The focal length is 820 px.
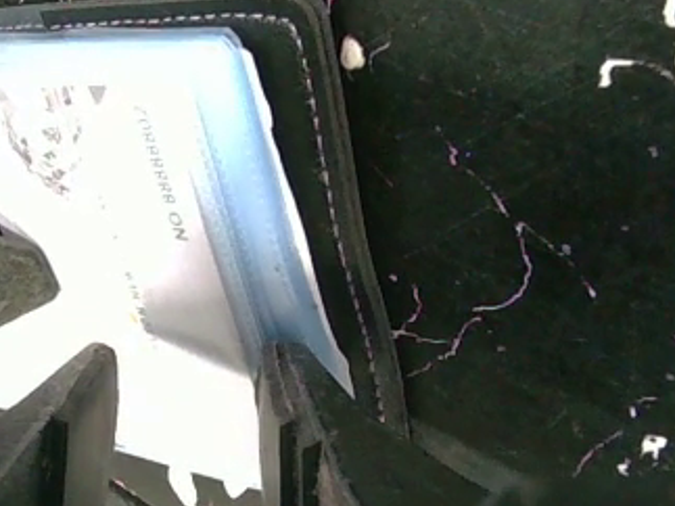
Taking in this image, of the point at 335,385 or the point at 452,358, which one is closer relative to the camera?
the point at 335,385

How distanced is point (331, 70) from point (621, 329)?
0.179 ft

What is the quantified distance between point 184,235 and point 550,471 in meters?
0.07

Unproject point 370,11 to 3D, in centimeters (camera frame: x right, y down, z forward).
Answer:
(0.4, -3.3, 11.4)

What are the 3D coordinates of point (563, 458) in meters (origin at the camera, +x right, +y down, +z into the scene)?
(0.036, 0.033, 0.138)

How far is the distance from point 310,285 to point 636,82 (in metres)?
0.06

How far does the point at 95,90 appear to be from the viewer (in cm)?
12.9

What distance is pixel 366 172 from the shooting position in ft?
0.42

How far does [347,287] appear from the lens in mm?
134

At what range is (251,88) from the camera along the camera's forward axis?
117mm

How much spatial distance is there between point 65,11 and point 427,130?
67 mm

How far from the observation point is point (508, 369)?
0.13 m

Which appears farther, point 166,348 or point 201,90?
point 166,348

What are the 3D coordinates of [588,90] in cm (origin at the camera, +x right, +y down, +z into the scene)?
(3.1, -2.0, 10.6)

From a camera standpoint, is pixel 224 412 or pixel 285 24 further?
pixel 224 412

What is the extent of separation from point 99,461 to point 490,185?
0.07 meters

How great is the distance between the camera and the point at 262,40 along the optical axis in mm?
116

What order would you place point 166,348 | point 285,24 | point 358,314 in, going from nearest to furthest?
point 285,24 < point 358,314 < point 166,348

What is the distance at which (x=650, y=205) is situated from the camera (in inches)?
4.33

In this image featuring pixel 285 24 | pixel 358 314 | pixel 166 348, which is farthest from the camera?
pixel 166 348

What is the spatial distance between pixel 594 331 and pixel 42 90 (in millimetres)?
95

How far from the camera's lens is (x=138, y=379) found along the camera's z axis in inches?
6.75

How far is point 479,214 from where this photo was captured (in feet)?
0.40
